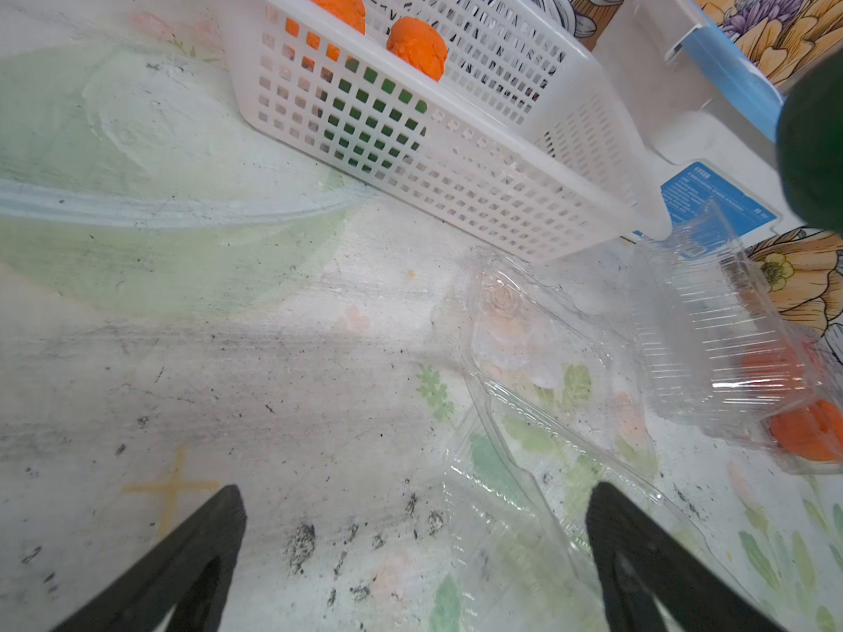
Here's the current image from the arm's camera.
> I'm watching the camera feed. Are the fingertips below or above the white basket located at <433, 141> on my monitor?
below
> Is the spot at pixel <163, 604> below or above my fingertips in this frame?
below
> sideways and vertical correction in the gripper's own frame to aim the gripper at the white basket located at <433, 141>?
right 8 mm, up 74 mm
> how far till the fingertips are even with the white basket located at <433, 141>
roughly 173 mm
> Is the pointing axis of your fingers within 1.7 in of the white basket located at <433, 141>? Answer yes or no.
no
